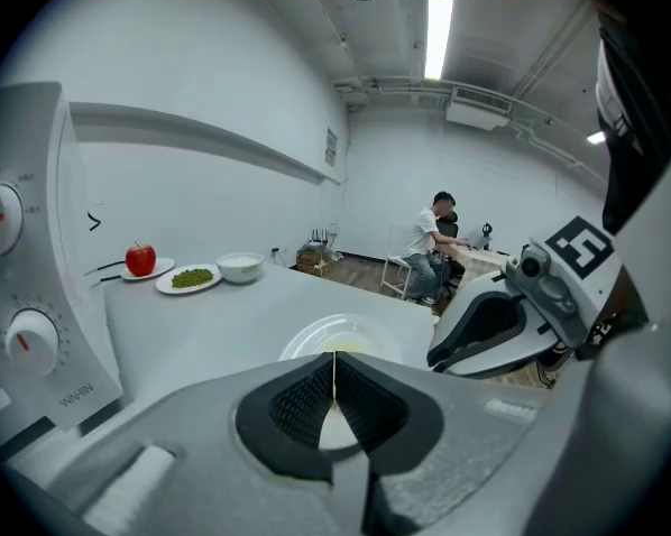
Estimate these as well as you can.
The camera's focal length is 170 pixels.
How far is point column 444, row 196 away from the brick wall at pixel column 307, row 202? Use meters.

I can't find the brick wall in this picture.

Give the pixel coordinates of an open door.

I can't tell, because I don't see any open door.

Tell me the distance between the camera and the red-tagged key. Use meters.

This photo doesn't show any red-tagged key.

